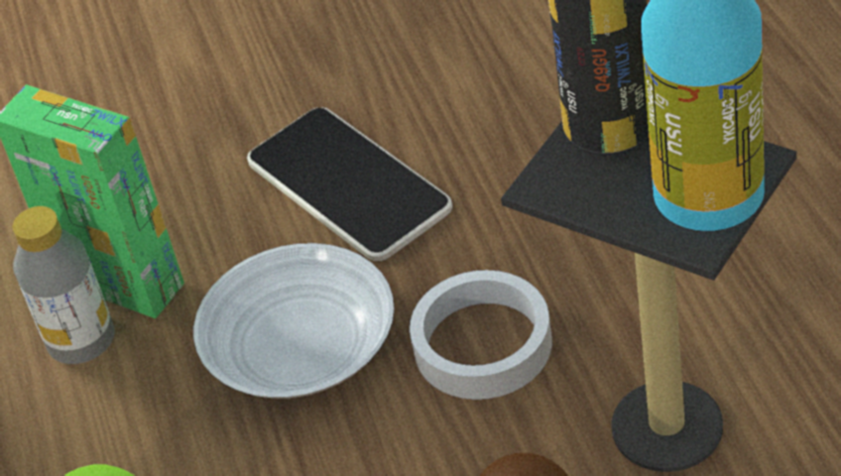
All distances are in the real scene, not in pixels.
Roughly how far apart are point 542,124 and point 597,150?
37.2 cm

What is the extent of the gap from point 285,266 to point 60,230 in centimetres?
16.4

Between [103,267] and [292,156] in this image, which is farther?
[292,156]

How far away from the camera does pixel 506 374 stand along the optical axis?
130.4cm

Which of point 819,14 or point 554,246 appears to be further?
point 819,14

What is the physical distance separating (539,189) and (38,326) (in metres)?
0.430

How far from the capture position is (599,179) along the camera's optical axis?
1114 mm

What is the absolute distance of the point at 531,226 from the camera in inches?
55.91

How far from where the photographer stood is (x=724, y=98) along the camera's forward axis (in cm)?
100.8

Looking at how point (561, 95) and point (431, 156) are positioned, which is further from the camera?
point (431, 156)

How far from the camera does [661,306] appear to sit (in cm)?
117.7

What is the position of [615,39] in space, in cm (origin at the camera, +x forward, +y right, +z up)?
(106.2, 10.4, 10.6)

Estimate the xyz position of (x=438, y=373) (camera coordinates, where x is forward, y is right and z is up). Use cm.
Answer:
(131.3, 1.2, -9.0)

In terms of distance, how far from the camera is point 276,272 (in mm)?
1400

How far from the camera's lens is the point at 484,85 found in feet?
5.020

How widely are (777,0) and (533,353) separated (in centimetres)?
41.2

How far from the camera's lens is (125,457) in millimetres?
1325
